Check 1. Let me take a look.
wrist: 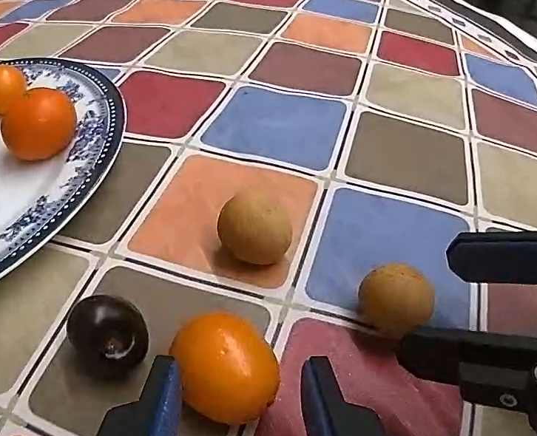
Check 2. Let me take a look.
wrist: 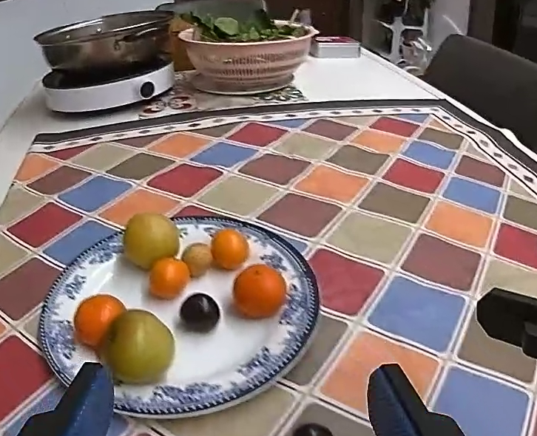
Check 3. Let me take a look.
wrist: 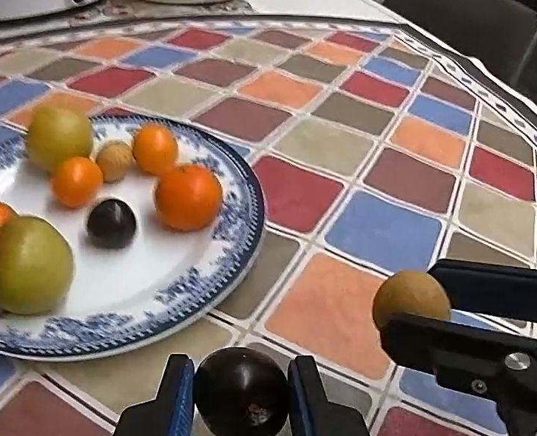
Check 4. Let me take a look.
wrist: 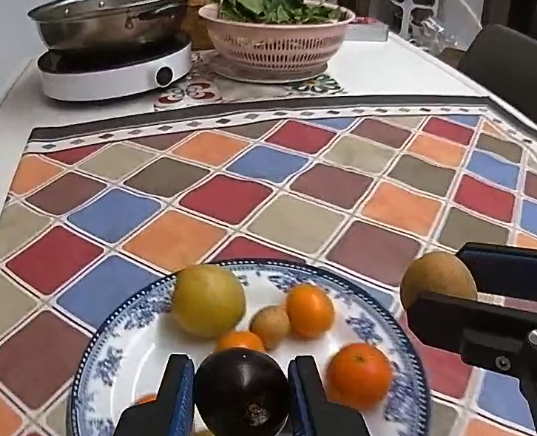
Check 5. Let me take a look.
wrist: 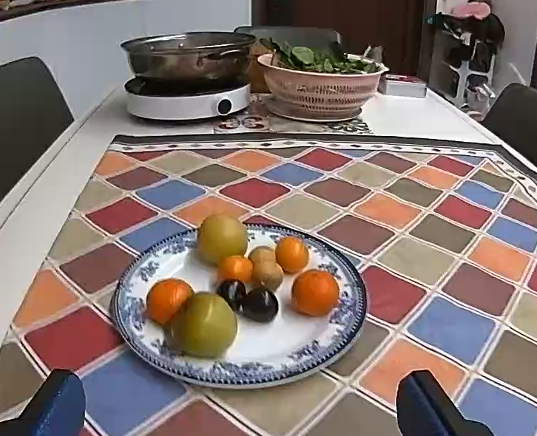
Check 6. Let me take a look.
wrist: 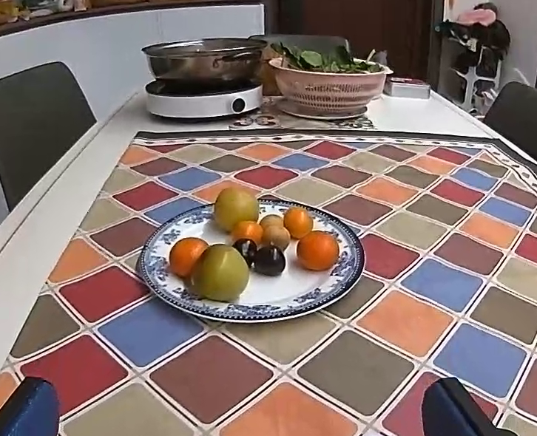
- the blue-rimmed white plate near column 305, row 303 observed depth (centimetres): 36.7
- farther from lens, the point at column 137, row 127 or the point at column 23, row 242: point at column 137, row 127
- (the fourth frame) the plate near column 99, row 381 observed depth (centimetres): 24.9
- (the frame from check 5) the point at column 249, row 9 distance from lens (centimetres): 178.9
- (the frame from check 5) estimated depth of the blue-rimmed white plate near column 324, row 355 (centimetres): 31.8
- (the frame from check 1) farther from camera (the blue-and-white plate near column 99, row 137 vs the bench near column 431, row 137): bench
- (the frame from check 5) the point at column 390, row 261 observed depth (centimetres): 44.7
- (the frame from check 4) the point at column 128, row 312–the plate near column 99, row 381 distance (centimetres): 5.7
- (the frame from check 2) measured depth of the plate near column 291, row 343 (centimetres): 29.5
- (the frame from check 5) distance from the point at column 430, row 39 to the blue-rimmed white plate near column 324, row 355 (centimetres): 225.4
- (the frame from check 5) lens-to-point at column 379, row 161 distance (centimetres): 68.3
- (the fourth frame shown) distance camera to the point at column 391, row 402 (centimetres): 24.6
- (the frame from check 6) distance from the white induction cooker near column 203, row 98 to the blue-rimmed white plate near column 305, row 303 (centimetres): 57.0
